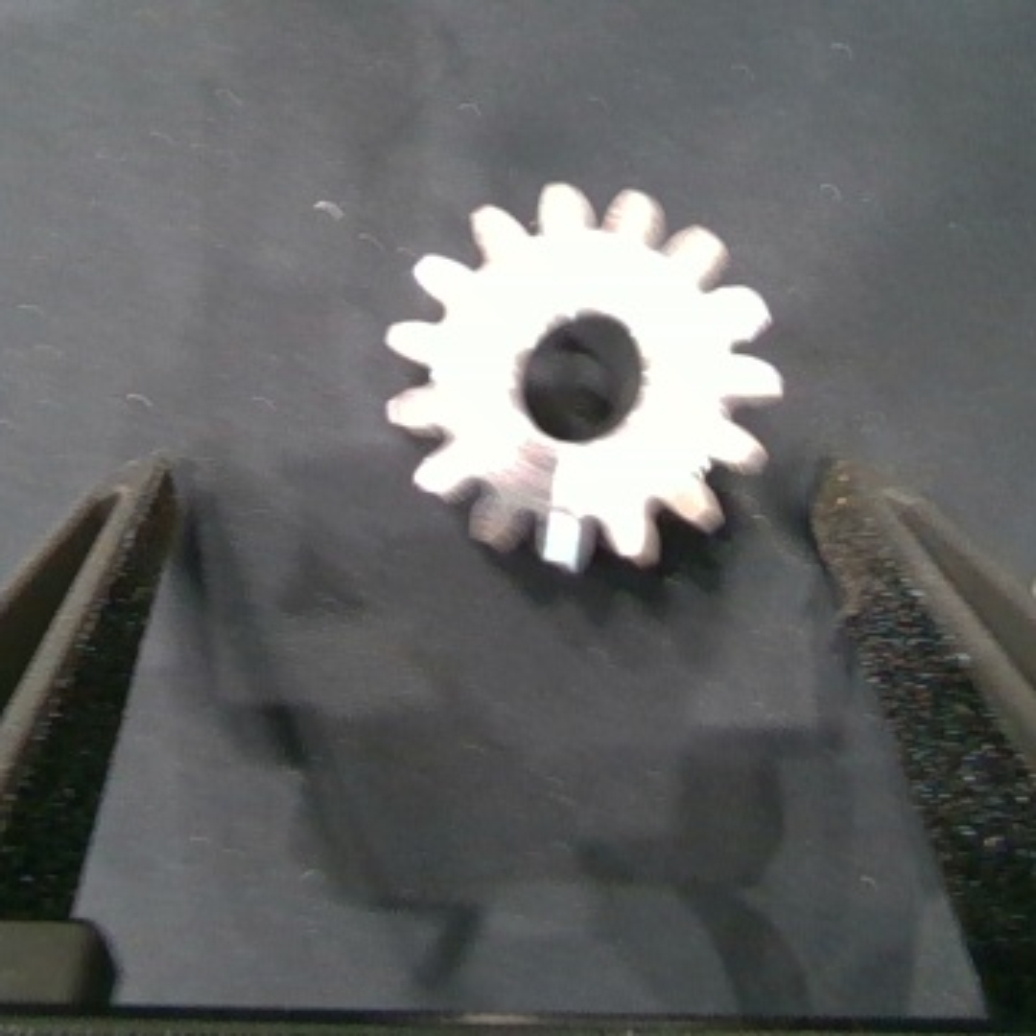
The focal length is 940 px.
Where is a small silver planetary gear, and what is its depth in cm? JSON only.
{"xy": [582, 392], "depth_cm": 12.7}
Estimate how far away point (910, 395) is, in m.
0.125
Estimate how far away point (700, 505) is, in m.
0.103
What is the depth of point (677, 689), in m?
0.128
